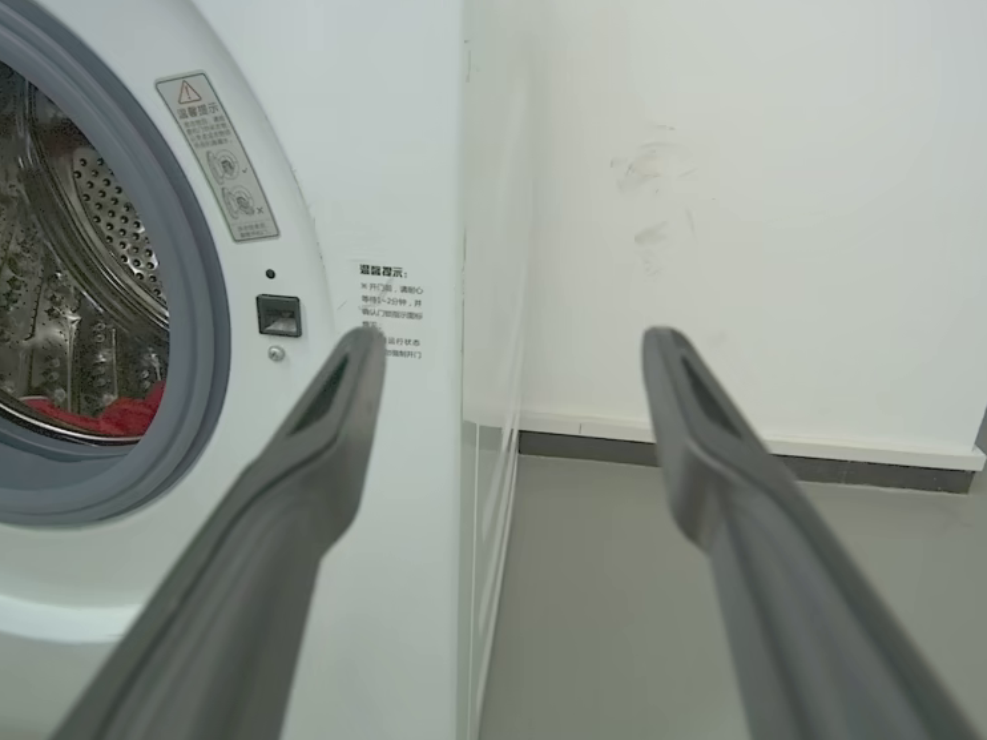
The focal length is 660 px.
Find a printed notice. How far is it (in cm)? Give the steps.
Position in the image: (196, 108)
Edge pixels: (180, 77), (261, 239)
Span in the image = sqrt((261 - 180)**2 + (239 - 77)**2) = 181 px
Real span ~ 8.2 cm
Distance = focal length * real span / span in the image = 660 * 8.2 / 181 = 29.9 cm
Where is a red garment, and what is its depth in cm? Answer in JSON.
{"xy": [125, 418], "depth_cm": 56.3}
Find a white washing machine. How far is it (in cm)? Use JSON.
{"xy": [96, 88], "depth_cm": 30.6}
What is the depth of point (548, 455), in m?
1.063
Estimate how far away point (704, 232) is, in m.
0.911
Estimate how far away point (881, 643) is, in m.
0.061
